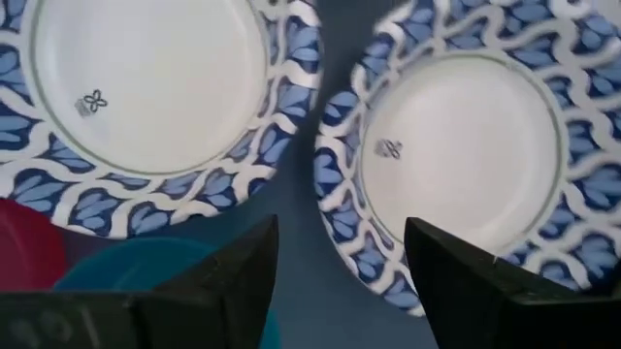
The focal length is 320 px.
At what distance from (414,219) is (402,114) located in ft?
0.36

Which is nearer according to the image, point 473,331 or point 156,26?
point 473,331

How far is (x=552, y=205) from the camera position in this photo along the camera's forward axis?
8.13 inches

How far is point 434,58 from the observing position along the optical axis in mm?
195

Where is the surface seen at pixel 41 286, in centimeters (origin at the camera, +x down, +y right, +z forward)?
(6.0, -14.7, 16.8)

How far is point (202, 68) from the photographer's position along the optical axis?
0.19 meters

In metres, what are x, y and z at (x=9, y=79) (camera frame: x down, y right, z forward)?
(-0.053, -0.166, 0.171)

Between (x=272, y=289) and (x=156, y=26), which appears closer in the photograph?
(x=272, y=289)

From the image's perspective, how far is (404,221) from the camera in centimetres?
20.4

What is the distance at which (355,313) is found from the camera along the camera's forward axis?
20.2 centimetres

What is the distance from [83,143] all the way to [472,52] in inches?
9.57

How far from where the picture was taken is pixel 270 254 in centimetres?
9.2

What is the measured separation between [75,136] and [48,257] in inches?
2.75

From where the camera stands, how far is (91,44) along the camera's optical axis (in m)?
0.18

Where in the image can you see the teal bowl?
(146, 262)

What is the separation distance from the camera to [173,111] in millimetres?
187

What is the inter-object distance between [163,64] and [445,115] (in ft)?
0.58

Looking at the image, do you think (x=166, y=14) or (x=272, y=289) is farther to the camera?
(x=166, y=14)
